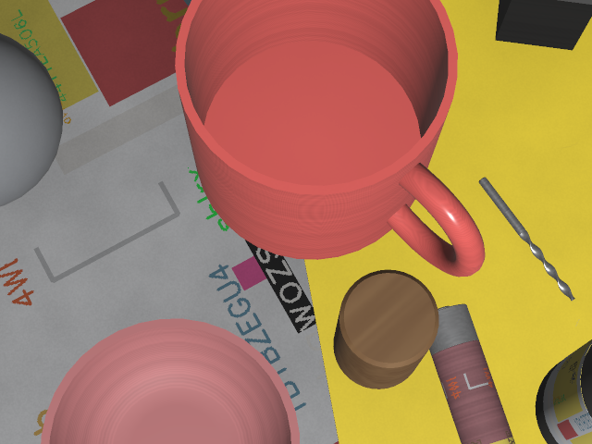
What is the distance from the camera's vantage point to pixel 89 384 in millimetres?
441

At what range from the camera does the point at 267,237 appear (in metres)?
0.448

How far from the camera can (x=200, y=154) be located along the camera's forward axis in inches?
16.33

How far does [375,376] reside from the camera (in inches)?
16.76

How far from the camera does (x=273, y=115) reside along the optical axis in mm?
480

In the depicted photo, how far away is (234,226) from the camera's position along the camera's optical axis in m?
0.463

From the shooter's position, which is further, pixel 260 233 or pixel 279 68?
pixel 279 68

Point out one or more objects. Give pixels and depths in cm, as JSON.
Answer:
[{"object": "mug", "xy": [325, 123], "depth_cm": 47.9}, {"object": "cylinder", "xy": [385, 328], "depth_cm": 40.5}]

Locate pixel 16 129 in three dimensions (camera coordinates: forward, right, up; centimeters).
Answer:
(42.5, -9.6, 3.2)

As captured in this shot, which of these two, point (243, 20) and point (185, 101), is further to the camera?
point (243, 20)

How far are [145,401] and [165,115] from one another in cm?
11.3

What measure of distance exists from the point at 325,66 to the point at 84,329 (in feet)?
0.453

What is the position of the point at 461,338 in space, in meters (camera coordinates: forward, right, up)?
(0.443, 0.059, -0.042)

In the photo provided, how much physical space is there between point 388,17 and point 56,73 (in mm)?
137

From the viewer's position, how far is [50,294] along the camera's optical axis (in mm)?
467

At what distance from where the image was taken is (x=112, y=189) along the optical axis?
47.8cm

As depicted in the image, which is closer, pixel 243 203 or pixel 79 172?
pixel 243 203

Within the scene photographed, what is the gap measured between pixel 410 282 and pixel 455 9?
5.49 inches
